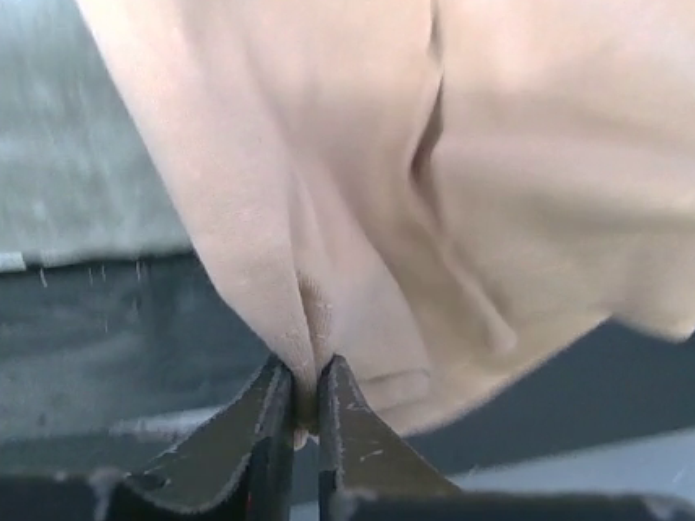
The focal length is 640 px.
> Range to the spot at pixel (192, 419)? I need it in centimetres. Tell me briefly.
It's about 24.9 centimeters away.
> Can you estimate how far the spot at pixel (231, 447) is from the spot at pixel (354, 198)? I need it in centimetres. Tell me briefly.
roughly 11.7 centimeters
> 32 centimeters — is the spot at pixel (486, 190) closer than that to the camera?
yep
